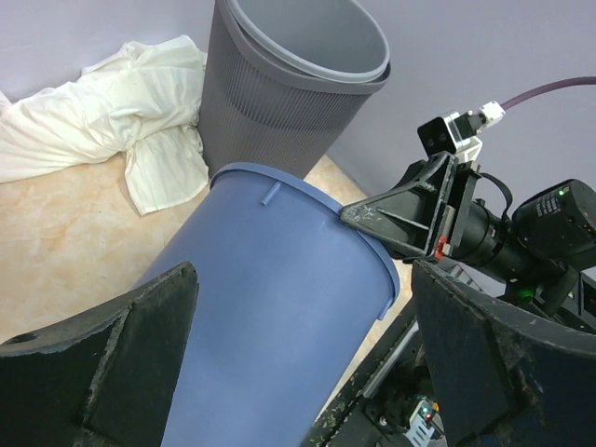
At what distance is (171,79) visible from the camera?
0.69 m

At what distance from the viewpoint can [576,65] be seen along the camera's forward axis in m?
0.53

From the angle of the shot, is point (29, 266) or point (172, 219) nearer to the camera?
point (29, 266)

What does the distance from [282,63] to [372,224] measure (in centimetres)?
25.8

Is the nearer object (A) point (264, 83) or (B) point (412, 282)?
(B) point (412, 282)

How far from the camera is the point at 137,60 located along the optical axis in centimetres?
67.7

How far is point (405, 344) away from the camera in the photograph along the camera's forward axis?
26.01 inches

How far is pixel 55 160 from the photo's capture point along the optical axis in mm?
559

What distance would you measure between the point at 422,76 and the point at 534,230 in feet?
1.51

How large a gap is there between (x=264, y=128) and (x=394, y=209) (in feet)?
0.93

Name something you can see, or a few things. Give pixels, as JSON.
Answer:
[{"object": "container", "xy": [271, 316]}]

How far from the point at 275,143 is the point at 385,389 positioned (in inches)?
17.16

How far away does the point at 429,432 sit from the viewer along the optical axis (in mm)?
592

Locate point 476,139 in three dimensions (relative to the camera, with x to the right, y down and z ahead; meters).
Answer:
(0.169, -0.083, 0.353)

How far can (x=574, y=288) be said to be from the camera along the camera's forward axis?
13.61 inches

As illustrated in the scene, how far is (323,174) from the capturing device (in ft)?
2.64

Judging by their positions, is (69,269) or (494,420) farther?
(69,269)

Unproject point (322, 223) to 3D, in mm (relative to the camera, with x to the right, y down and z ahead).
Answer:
(15, 0, 272)
